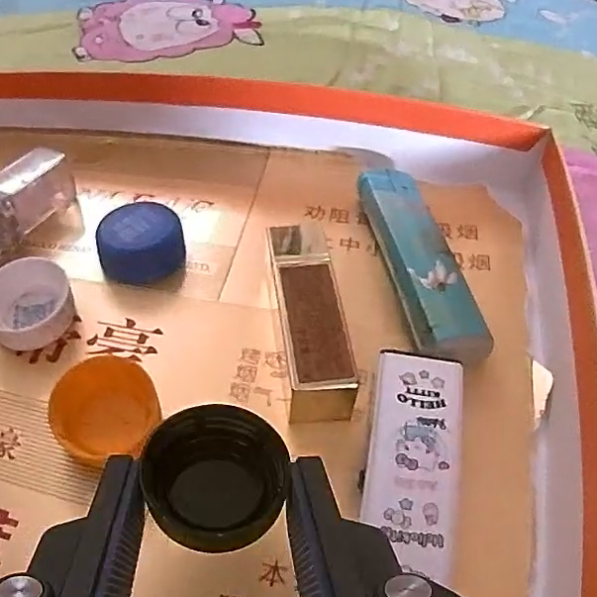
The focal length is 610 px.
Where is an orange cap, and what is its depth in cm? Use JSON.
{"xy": [101, 404], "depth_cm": 16.5}
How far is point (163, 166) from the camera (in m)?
0.24
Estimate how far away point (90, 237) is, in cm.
22.0
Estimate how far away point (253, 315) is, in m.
0.19
